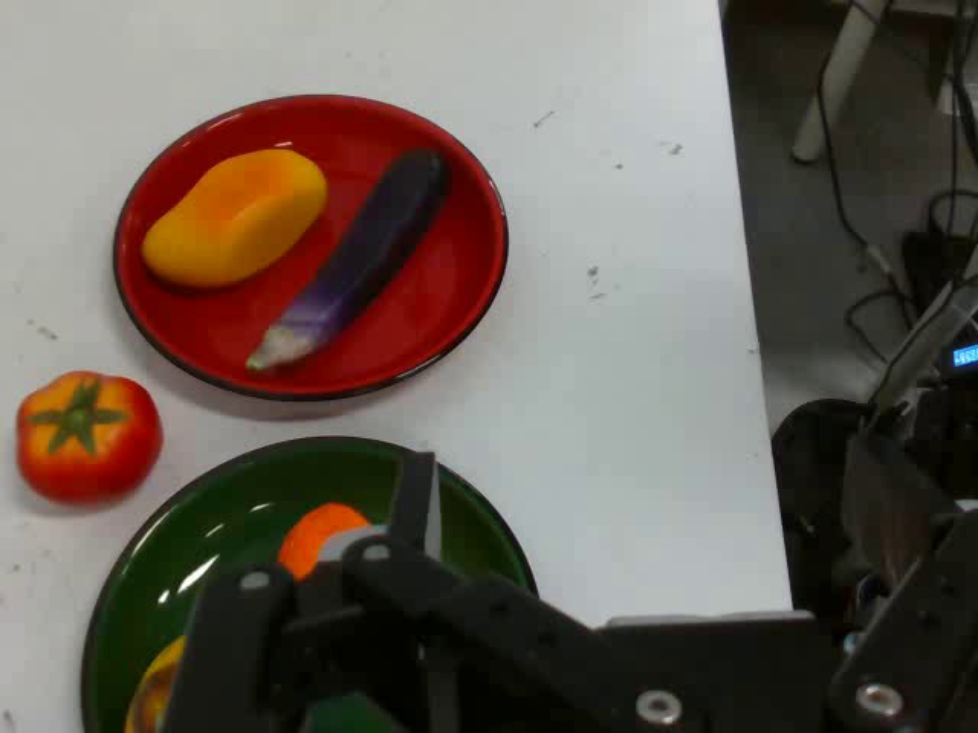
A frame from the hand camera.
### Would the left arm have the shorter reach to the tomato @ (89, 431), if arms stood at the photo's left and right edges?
Yes

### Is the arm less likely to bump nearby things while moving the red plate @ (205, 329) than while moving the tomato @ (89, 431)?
No

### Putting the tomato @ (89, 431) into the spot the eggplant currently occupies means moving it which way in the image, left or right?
Right

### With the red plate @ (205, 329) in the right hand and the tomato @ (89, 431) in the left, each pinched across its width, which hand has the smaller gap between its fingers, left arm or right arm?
Left arm

